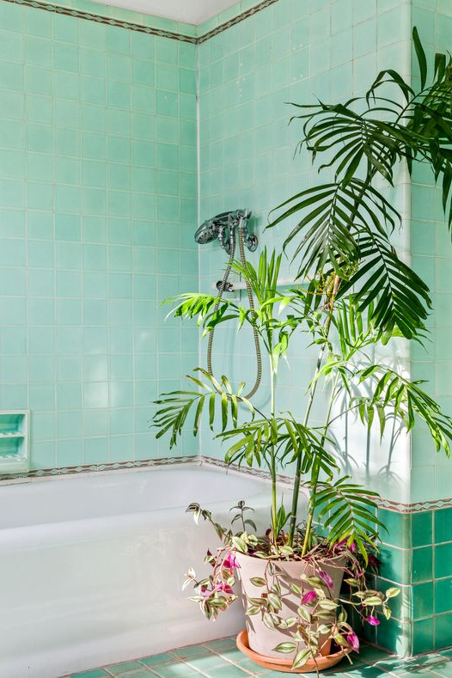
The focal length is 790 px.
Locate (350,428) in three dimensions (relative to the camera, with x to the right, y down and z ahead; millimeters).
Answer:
(422, 304, 2671)

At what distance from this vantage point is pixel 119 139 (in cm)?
338

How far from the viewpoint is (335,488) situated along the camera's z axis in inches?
93.3

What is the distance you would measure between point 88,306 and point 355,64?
1.42 meters

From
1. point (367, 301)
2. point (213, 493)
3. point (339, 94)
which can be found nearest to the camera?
point (367, 301)

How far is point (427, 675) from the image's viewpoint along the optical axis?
231 cm

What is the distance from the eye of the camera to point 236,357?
335 cm

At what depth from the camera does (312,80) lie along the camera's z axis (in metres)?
2.90

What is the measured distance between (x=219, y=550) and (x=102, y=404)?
1.04 metres

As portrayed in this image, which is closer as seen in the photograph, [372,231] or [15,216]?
[372,231]

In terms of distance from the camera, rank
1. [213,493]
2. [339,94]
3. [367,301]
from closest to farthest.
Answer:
[367,301], [339,94], [213,493]

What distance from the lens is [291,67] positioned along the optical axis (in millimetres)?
3006

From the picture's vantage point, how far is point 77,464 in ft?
10.7

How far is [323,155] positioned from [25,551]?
5.48ft

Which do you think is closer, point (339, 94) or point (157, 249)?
point (339, 94)

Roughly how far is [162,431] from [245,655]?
2.52 ft

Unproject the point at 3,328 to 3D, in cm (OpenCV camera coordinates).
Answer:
(-87, -4, 311)

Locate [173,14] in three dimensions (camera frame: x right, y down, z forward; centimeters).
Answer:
(-23, -140, 346)

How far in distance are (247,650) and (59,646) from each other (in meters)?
0.58

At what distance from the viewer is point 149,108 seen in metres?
3.47

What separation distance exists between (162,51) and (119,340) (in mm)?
1282

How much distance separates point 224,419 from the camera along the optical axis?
2358 mm

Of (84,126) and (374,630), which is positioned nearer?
(374,630)
